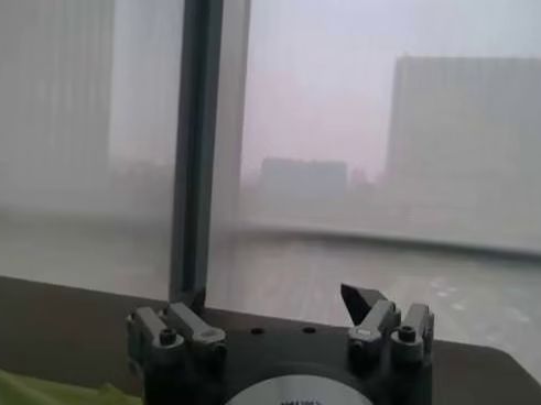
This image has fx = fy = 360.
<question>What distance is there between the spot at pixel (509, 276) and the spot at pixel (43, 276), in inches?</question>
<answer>46.9 in.</answer>
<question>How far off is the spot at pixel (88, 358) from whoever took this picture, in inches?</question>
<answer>19.0 in.</answer>
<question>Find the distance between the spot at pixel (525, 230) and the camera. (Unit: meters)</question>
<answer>0.821 m.</answer>
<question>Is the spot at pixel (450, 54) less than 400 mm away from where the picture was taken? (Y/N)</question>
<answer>N.</answer>
